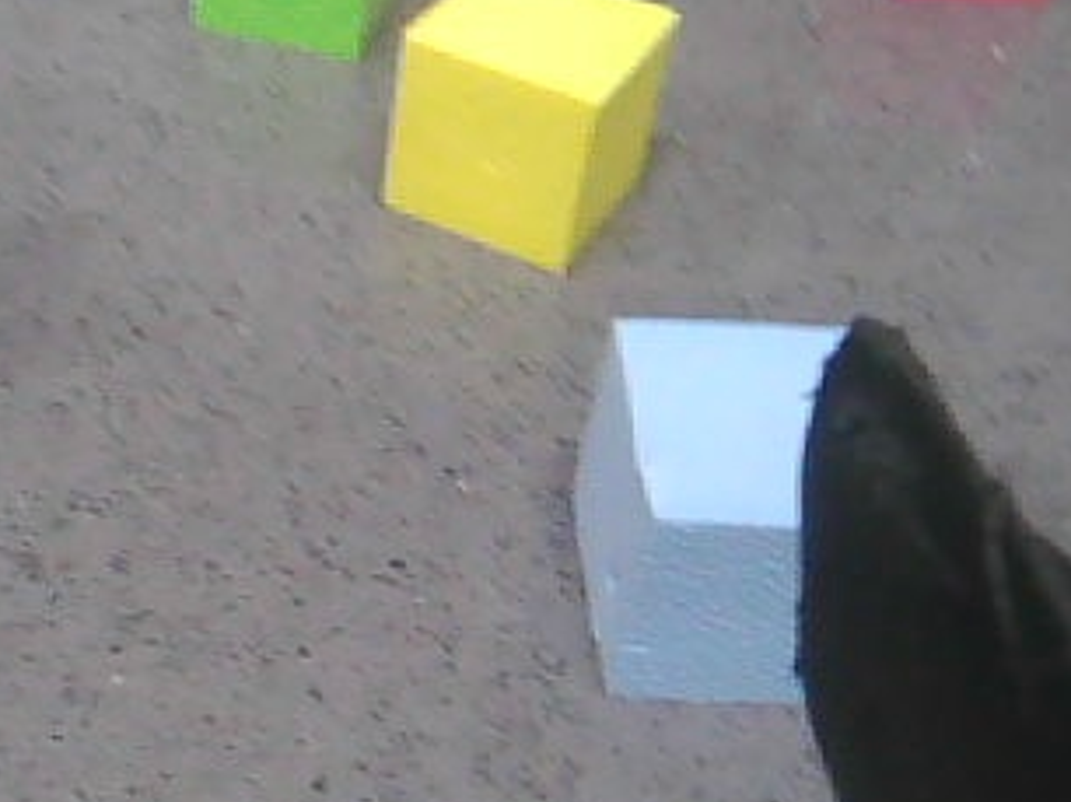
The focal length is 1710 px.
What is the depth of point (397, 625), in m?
0.392
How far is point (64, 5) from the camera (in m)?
0.598
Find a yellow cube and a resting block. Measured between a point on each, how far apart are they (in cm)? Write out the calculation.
Yellow cube: pixel (533, 71), depth ≈ 46.9 cm
Resting block: pixel (687, 474), depth ≈ 35.6 cm
Difference across the image ≈ 9.1 cm
Depth difference = 46.9 − 35.6 = 11.3 cm
Total distance = √(difference across the image² + depth difference²) = √(9.1² + 11.3²) = 14.5 cm
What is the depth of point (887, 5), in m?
0.634
